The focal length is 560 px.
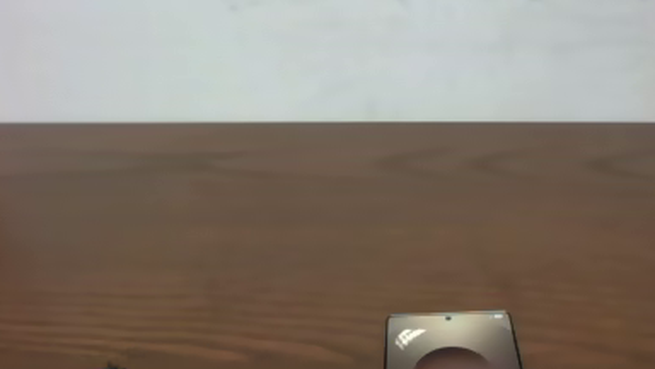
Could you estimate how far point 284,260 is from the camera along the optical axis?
0.41 m

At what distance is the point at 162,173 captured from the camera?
0.55 m

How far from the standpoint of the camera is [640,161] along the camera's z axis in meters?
0.49

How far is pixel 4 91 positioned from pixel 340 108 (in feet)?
1.22

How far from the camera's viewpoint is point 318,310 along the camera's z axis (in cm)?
35.8

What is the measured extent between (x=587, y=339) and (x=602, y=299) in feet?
0.13

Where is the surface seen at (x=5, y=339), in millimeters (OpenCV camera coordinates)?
(-194, 95, 365)

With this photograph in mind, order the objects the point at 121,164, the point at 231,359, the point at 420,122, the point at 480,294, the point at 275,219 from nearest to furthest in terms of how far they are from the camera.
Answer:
the point at 231,359 < the point at 480,294 < the point at 275,219 < the point at 121,164 < the point at 420,122

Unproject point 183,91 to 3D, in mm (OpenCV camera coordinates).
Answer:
(-152, -100, 634)

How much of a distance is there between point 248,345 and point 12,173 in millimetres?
357

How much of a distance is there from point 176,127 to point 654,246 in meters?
0.49

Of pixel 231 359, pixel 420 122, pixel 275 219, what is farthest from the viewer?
pixel 420 122

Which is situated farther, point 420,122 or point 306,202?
point 420,122

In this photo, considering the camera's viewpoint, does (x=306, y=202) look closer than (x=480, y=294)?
No

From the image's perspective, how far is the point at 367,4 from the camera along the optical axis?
559mm

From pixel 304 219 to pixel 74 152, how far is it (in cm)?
28.3

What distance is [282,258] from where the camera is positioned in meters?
0.41

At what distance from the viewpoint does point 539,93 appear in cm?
56.9

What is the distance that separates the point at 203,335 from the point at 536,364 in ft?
0.66

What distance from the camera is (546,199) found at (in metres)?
0.45

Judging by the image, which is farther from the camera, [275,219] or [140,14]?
[140,14]

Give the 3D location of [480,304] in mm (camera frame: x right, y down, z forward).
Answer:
(98, 77, 344)

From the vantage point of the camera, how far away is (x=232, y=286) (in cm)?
38.8
